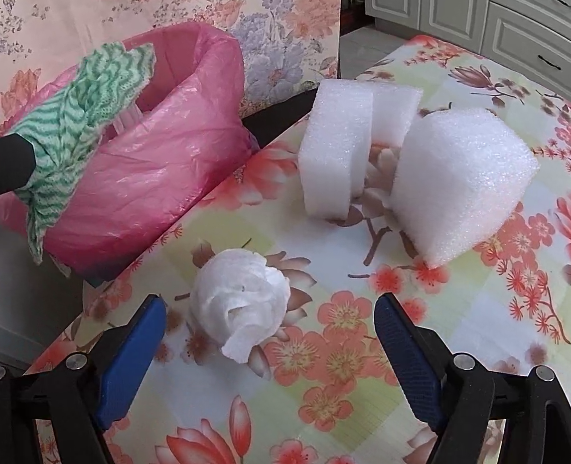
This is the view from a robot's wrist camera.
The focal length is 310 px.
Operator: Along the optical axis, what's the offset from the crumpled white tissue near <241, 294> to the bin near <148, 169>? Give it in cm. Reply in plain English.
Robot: The bin near <148, 169> sits deeper in the scene than the crumpled white tissue near <241, 294>, by 4.8 cm.
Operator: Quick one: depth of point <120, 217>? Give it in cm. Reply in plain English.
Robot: In camera coordinates, point <120, 217> has a depth of 18.1 cm.
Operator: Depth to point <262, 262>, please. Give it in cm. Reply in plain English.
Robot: The distance between the lens and point <262, 262> is 14.3 cm.
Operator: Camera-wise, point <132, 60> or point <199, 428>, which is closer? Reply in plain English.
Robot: Of point <132, 60> and point <199, 428>, the lower depth value goes to point <132, 60>.
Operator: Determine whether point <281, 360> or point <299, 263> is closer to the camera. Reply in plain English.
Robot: Depth-wise, of point <281, 360> and point <299, 263>, the nearer is point <281, 360>.
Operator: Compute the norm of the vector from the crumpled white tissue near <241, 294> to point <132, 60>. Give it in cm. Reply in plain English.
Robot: The vector from the crumpled white tissue near <241, 294> to point <132, 60> has a length of 11.0 cm.
